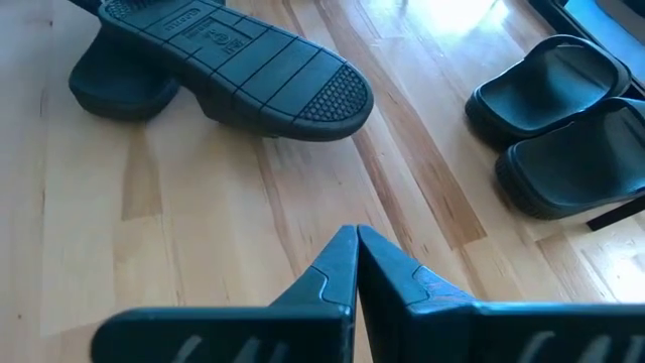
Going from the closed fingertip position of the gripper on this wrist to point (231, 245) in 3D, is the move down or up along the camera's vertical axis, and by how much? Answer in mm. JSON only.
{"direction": "down", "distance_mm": 32}

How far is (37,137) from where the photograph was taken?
0.272m

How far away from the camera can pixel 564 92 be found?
398 millimetres

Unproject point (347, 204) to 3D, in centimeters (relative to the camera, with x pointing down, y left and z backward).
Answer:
(2.0, -1.7, -29.5)

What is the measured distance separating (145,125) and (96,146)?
43 mm

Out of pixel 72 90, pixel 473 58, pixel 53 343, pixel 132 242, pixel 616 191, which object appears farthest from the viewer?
pixel 473 58

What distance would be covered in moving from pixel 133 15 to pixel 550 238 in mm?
425

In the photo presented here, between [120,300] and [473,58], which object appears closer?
[120,300]

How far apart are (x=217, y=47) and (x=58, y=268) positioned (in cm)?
19.9

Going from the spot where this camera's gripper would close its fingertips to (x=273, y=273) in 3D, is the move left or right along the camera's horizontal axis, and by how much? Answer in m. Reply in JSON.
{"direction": "left", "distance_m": 0.053}

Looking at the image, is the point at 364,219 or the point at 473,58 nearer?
the point at 364,219

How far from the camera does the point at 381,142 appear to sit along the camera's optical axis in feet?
1.106

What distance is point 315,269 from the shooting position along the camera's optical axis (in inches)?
2.85

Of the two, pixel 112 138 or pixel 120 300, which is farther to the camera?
pixel 112 138

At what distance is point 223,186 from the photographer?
282 millimetres

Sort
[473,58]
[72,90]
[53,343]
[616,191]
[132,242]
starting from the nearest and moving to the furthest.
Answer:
[53,343], [132,242], [72,90], [616,191], [473,58]

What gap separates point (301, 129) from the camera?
23.9 cm

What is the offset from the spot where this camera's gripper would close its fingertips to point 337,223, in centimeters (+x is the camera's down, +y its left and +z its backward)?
(1.7, 0.2, -17.5)

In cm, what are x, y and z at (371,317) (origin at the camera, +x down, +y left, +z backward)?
(3.5, -1.1, -8.4)

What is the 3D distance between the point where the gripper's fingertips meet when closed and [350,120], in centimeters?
15.4

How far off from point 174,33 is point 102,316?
21.6cm

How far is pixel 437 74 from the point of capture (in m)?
0.408

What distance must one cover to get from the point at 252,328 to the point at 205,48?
0.268m

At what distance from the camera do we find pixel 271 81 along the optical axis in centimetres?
25.1

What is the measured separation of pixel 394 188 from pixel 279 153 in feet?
0.374

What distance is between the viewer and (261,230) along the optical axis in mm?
268

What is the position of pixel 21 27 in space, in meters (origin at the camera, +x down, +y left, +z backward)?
(-0.155, 0.309, -0.327)
